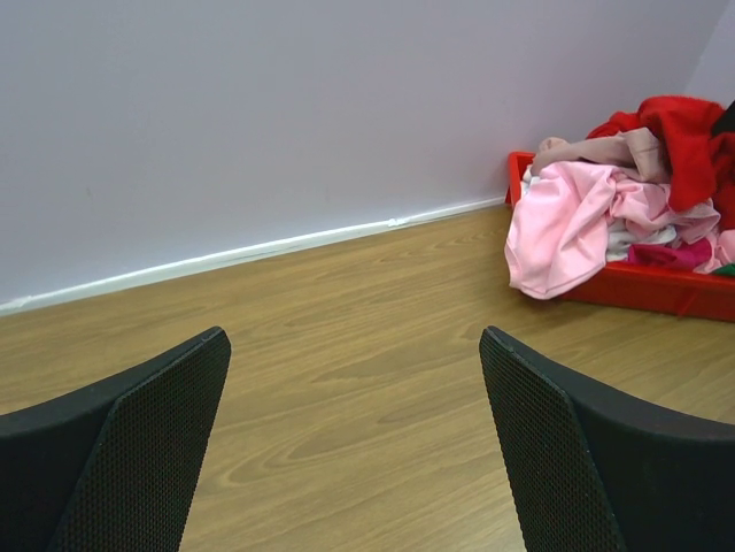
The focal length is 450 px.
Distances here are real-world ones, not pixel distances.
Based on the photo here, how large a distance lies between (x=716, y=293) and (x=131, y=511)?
64.9cm

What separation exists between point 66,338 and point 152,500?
0.544 metres

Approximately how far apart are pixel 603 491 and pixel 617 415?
1.3 cm

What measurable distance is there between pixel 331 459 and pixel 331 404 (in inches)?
2.43

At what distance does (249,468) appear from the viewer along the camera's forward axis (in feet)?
1.390

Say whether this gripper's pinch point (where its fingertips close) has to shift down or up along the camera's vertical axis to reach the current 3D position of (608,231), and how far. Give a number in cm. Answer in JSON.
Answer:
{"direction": "up", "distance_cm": 7.8}

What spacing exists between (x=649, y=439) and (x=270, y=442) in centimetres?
42.9

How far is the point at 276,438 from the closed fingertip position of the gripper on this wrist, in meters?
0.340

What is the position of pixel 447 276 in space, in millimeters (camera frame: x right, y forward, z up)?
(108, 636, 7)

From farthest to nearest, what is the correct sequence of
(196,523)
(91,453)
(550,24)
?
1. (550,24)
2. (196,523)
3. (91,453)

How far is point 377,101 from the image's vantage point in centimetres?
61.4

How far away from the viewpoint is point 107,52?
468 mm

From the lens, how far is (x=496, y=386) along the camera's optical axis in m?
0.135

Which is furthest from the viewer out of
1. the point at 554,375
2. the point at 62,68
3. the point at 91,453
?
the point at 62,68

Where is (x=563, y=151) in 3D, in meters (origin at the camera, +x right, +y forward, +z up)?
(0.265, 0.614, 0.179)

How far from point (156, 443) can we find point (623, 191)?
0.566 m

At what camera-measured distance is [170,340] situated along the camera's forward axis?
53.9 centimetres

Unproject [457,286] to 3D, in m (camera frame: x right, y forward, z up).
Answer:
(0.120, 0.619, -0.007)

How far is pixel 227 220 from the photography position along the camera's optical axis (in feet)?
2.111

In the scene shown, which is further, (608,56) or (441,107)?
(608,56)

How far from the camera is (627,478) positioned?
6.6 centimetres

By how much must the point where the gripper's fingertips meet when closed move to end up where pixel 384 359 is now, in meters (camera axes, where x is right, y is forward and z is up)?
(0.022, 0.374, -0.072)

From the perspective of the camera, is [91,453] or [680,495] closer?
[680,495]

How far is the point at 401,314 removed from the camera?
1.899 feet

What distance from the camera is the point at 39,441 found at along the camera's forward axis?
0.218ft

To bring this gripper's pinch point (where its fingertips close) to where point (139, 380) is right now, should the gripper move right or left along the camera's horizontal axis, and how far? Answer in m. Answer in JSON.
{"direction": "left", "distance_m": 0.045}

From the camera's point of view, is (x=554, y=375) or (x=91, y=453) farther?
(x=554, y=375)
